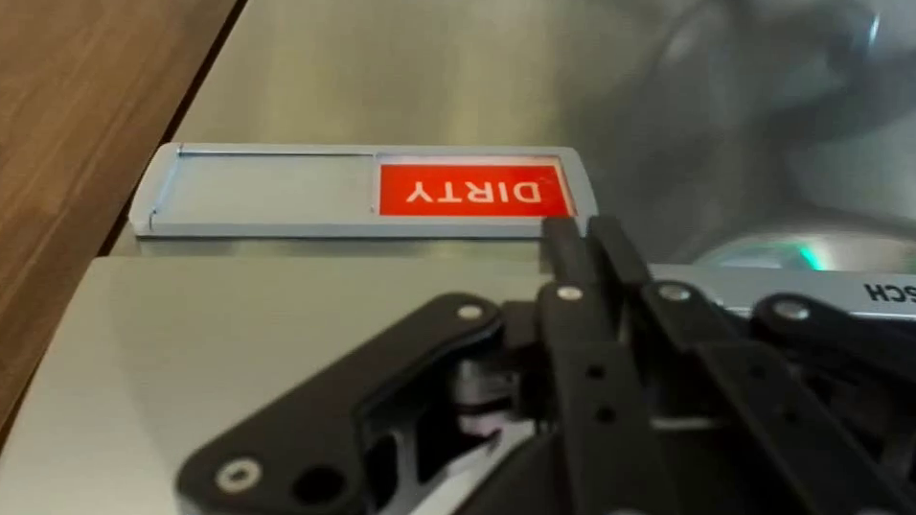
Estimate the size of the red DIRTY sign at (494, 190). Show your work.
True span ≈ 7.7 cm
Opposite edges: (380, 189), (566, 191)
Span in pixels = √((566 - 380)² + (191 - 189)²) = 186 px
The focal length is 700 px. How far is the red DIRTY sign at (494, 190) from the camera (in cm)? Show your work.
Depth = focal length × true span / span in pixels = 700 × 7.7 / 186 = 29.0 cm
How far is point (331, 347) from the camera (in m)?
0.22
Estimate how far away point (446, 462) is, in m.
0.12
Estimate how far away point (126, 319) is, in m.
0.23
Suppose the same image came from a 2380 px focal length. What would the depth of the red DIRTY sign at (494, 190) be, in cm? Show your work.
Depth = focal length × true span / span in pixels = 2380 × 7.7 / 186 = 98.5 cm
